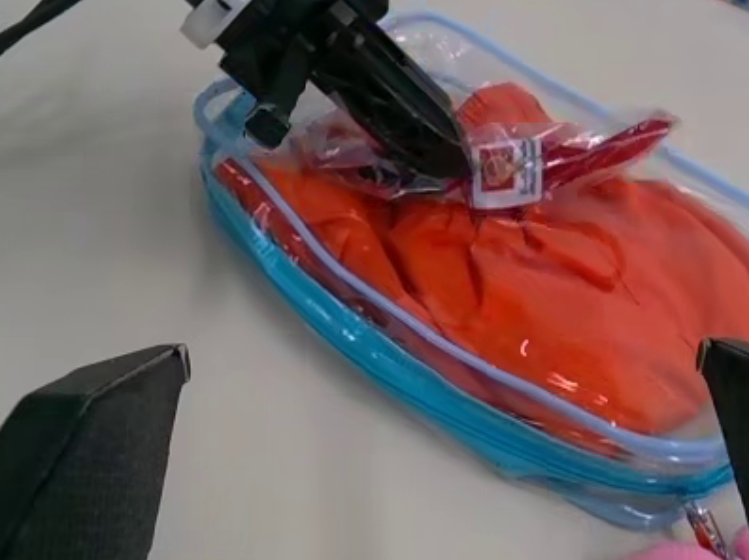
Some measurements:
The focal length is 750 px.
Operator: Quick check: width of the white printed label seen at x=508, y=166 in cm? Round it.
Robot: 3
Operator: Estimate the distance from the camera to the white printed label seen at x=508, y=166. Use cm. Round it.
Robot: 29
